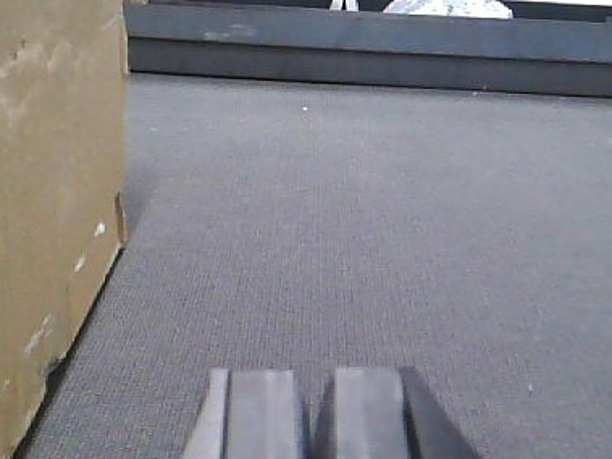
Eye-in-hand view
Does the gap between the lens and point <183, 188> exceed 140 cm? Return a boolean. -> False
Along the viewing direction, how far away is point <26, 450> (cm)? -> Roughly 34.0 cm.
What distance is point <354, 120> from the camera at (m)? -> 0.826 m from the camera.
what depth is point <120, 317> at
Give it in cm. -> The depth is 44.2 cm.
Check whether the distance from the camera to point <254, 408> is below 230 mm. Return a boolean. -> True
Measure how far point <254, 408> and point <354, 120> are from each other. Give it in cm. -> I'd say 74.0 cm.
